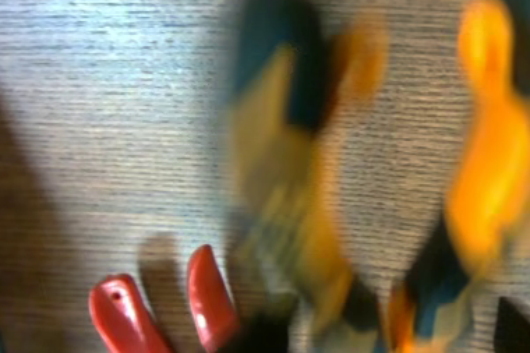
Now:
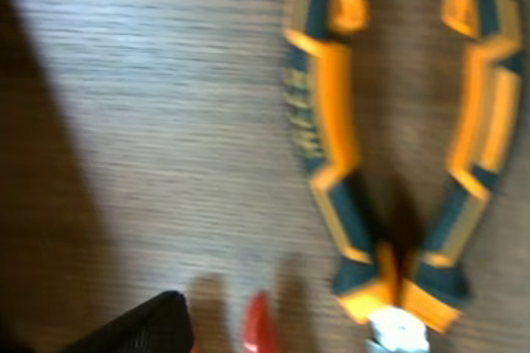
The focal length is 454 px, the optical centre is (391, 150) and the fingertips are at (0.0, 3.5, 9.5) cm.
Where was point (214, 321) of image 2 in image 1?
[164, 282]
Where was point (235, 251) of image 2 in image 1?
[177, 208]
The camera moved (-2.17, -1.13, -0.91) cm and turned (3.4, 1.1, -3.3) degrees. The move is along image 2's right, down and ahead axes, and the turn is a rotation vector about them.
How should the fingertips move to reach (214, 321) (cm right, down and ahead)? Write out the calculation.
Same point in image 1: (164, 282)
Lens distortion: small
With the camera's turn undone = (164, 282) rotated by (-3.4, -1.1, 3.3) degrees = (140, 299)
Disparity in x = 140 − 214 = -74 px
Pixels from centre = 140 − 391 = -251 px
Depth = (focal length × move right − pixels from centre × move ahead) / disparity = (454 × (-2.17) − (-251) × (-0.91)) / (-74) = (-985.18 − 228.41) / (-74) = -1213.59 / (-74) = 16.4 cm
Right of the camera = (x − centre x) × depth / focal length = (214 − 391) × 16.4 / 454 = -6.4 cm
Down from the camera = (y − centre y) × depth / focal length = (321 − 150) × 16.4 / 454 = 6.2 cm
From the fingertips = (right, down, depth) − fingertips = (-6.4, 6.2, 16.4) − (0.0, 3.5, 9.5) = (-6.4, 2.7, 6.9) cm
Is that point where the fingertips would close? no
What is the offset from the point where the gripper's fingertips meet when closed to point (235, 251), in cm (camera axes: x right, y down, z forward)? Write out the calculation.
Same point in image 1: (177, 208)
Lens distortion: small
With the camera's turn undone = (177, 208) rotated by (-3.4, -1.1, 3.3) degrees = (161, 223)
Disparity in x = 161 − 235 = -74 px
Pixels from centre = 161 − 391 = -230 px
Depth = (focal length × move right − pixels from centre × move ahead) / disparity = (454 × (-2.17) − (-230) × (-0.91)) / (-74) = (-985.18 − 209.3) / (-74) = -1194.48 / (-74) = 16.1 cm
Right of the camera = (x − centre x) × depth / focal length = (235 − 391) × 16.1 / 454 = -5.5 cm
Down from the camera = (y − centre y) × depth / focal length = (251 − 150) × 16.1 / 454 = 3.6 cm
From the fingertips = (right, down, depth) − fingertips = (-5.5, 3.6, 16.1) − (0.0, 3.5, 9.5) = (-5.5, 0.1, 6.6) cm
Is that point where the fingertips would close? no
